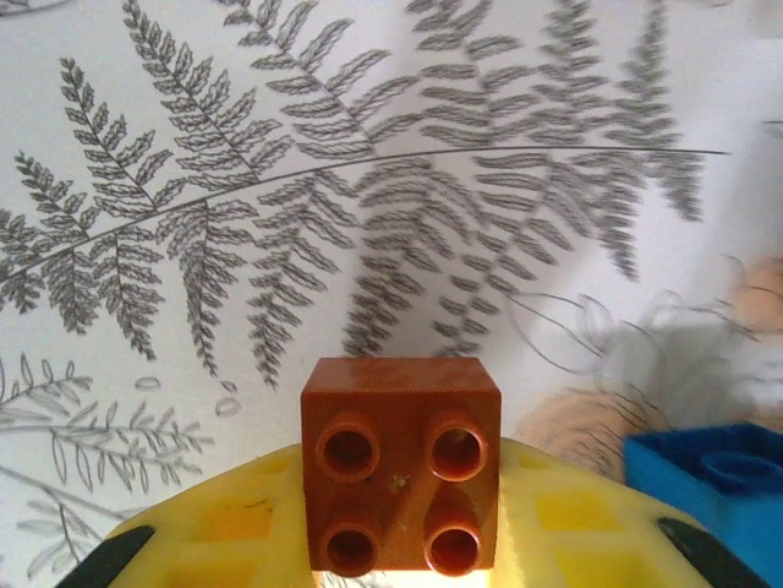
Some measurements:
Would 'it's to the right of the brown-orange lego located at (400, 463)' be a correct hint for locating the blue lego located at (716, 472) in this photo?
yes
Is the left half of the image free of the blue lego located at (716, 472)?
yes
